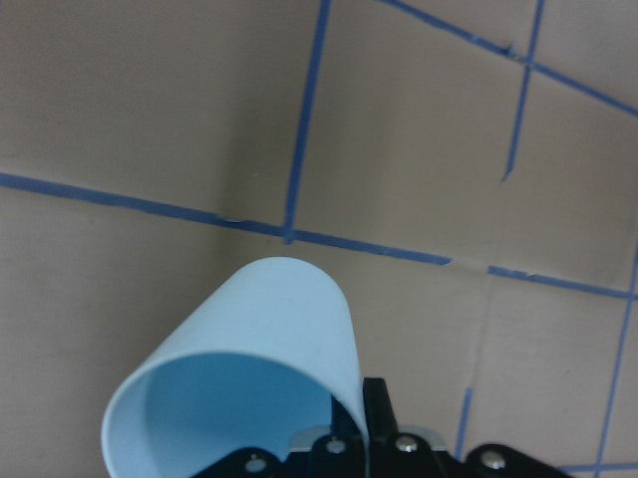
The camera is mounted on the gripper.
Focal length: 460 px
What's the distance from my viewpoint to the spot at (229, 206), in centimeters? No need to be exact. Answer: Around 39 centimeters.
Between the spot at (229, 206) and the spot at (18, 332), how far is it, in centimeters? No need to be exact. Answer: The distance is about 19 centimeters.
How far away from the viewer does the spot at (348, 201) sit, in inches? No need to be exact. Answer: I'd say 17 inches.
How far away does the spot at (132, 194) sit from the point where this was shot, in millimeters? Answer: The spot at (132, 194) sits about 366 millimeters away.
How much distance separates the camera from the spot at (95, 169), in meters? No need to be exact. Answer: Roughly 0.36 meters.
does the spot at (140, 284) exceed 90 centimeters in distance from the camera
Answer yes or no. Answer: no
